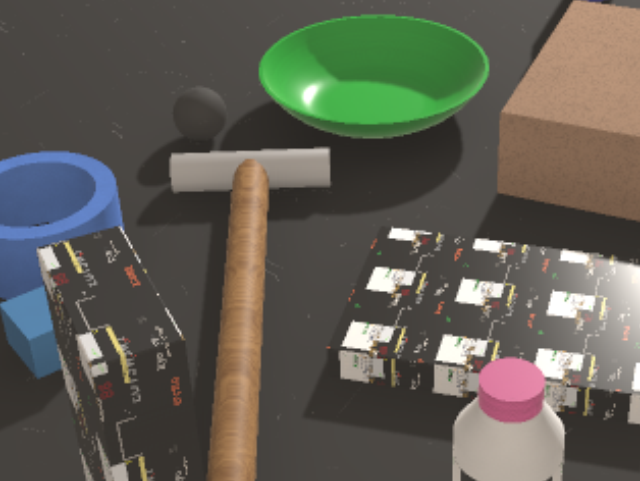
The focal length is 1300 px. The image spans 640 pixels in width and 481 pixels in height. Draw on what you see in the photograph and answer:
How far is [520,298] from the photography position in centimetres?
77.4

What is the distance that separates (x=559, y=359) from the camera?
727mm

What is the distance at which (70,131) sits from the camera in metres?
1.00

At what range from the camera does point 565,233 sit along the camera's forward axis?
2.826 ft

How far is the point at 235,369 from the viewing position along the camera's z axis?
0.73 meters

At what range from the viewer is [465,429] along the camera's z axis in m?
0.60

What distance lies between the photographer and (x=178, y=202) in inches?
35.93

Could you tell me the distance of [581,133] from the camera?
84.9cm
